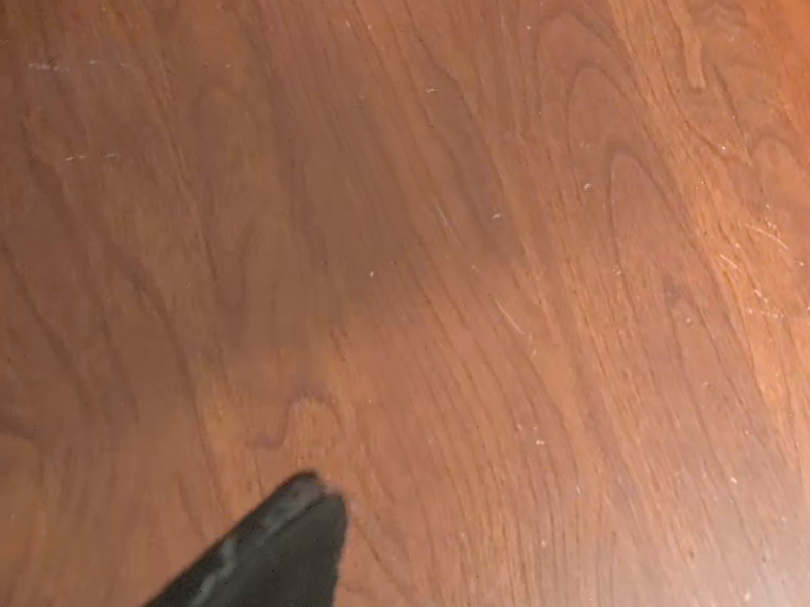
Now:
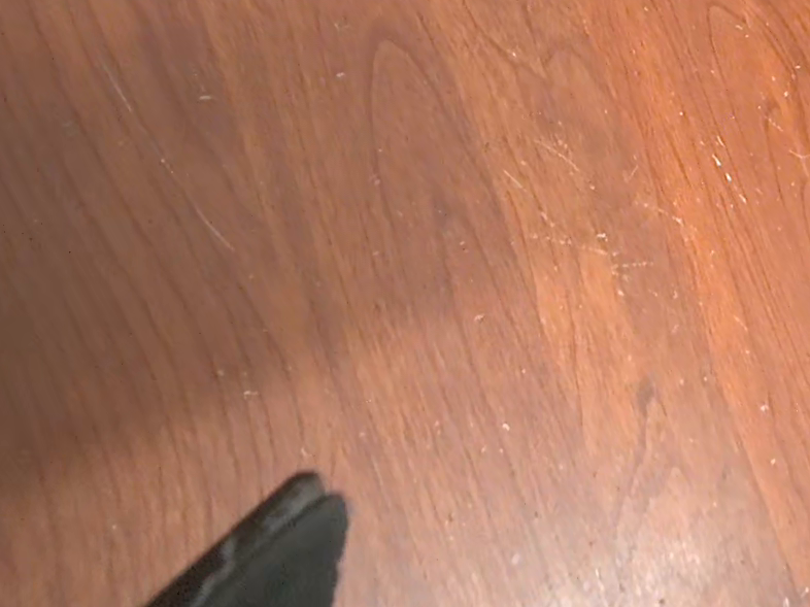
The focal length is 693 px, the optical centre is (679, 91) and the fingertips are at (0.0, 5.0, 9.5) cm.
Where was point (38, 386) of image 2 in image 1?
[413, 435]
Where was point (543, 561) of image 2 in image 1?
[772, 600]
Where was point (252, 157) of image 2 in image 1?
[530, 259]
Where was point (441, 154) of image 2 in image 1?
[667, 244]
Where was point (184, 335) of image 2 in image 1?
[495, 397]
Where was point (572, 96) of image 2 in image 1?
[778, 179]
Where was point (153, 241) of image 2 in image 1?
[471, 328]
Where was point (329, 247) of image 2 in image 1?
[587, 328]
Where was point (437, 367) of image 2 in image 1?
[674, 426]
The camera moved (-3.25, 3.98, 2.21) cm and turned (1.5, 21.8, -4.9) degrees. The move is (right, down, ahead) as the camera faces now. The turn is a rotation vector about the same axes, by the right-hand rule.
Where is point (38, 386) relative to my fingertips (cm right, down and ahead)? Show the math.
Same point in image 1: (413, 435)
Lens distortion: small, but non-square pixels can throw off triangulation
Depth by eye ≈ 16.3 cm
Right of the camera ≈ -15.1 cm
Down from the camera ≈ 6.5 cm
Offset = (right, down, depth) − fingertips = (-15.1, 6.5, 16.3) − (0.0, 5.0, 9.5) = (-15.1, 1.5, 6.8) cm
Would closing now pinch that exact spot? no
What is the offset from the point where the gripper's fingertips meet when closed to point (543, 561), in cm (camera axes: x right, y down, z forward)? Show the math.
Same point in image 1: (772, 600)
Lens distortion: small
With the camera's turn undone = (772, 600) rotated by (-1.5, -21.8, 4.9) degrees = (456, 642)
Disparity in x = 456 − 543 = -87 px
Pixels from centre = 456 − 679 = -223 px
Depth = (focal length × move right − pixels from centre × move ahead) / disparity = (693 × (-3.25) − (-223) × 2.21) / (-87) = (-2252.25 − (-492.83)) / (-87) = -1759.42 / (-87) = 20.2 cm
Right of the camera ≈ -3.9 cm
Down from the camera ≈ 12.8 cm
Offset = (right, down, depth) − fingertips = (-3.9, 12.8, 20.2) − (0.0, 5.0, 9.5) = (-3.9, 7.8, 10.7) cm
Would closing now pinch that exact spot? no
